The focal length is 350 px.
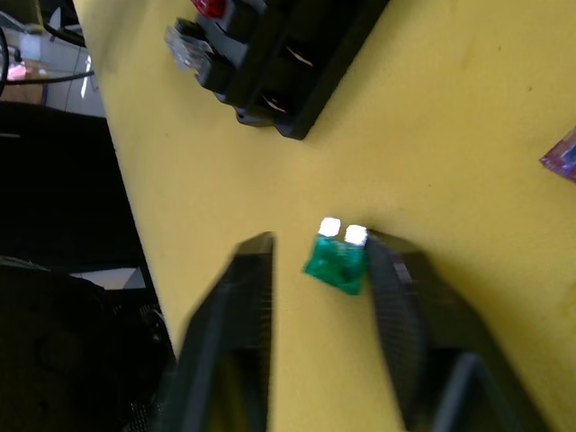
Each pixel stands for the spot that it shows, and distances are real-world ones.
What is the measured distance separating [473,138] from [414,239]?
0.029 meters

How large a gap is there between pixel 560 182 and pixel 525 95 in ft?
0.067

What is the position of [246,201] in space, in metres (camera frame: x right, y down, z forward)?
(-0.016, -0.005, 0.140)

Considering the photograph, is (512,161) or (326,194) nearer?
(512,161)

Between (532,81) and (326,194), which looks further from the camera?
(326,194)

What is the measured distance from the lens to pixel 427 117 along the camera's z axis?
9.0 centimetres

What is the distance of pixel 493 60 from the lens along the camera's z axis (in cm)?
8.0

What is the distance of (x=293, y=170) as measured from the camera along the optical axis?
4.84 inches

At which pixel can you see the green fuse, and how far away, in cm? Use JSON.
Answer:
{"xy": [336, 263], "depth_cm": 9.8}

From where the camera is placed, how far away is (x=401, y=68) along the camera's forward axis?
0.095 meters

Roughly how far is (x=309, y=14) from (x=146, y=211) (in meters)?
0.157

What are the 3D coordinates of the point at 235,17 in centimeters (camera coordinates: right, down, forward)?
(-1.4, -5.1, 9.1)

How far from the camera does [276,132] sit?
12.9 centimetres

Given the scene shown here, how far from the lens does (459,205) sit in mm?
85

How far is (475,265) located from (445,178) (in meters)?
0.022

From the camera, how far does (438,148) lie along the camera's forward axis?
3.47 inches

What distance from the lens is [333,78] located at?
0.106m

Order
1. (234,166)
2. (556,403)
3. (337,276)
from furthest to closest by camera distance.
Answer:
(234,166) → (337,276) → (556,403)
